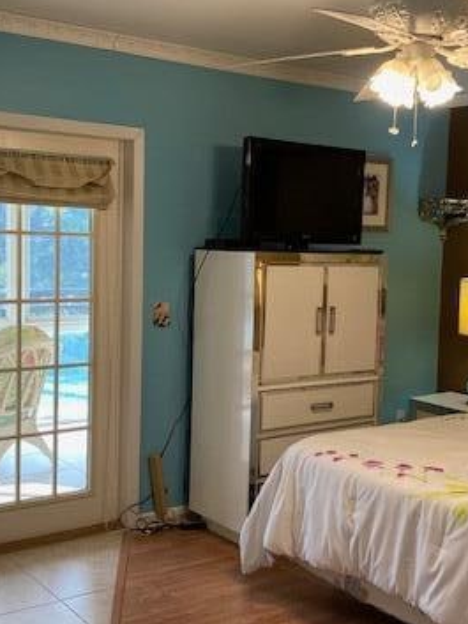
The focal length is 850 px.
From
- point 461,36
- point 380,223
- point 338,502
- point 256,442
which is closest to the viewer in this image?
point 461,36

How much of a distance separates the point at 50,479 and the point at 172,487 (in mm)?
656

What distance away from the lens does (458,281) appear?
535 centimetres

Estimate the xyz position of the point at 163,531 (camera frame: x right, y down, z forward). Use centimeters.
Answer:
(-36, 111, 433)

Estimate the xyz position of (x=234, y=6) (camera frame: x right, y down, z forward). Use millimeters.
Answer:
(0, -1236, 3418)

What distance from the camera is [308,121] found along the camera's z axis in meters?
4.76

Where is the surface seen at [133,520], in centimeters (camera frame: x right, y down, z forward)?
(-51, 106, 434)

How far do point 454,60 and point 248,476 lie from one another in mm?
2174

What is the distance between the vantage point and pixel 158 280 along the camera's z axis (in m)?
4.31

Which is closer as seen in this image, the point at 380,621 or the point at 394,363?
the point at 380,621

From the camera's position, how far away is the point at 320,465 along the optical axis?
3.33 metres

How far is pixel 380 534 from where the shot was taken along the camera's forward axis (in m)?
3.05

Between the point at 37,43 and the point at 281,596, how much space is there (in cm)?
266

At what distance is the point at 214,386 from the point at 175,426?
380 millimetres

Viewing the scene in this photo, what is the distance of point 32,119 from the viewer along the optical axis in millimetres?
3863

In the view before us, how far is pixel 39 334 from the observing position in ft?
13.3

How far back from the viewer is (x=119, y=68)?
4090 mm

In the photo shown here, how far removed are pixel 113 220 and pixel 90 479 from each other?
131 cm

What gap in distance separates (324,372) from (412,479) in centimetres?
124

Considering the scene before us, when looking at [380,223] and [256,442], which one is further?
[380,223]

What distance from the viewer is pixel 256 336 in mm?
3987

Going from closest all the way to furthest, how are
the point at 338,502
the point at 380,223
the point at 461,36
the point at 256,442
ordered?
the point at 461,36 → the point at 338,502 → the point at 256,442 → the point at 380,223
